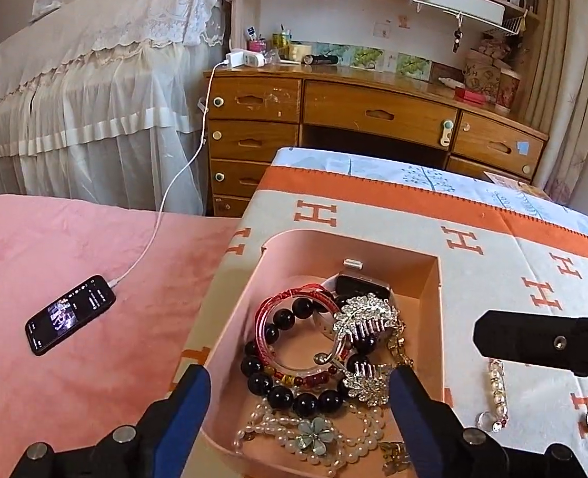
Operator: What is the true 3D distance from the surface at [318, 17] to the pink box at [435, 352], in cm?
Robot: 151.3
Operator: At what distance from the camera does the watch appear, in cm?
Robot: 24.4
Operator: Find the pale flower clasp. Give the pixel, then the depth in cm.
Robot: [316, 432], 14.8 centimetres
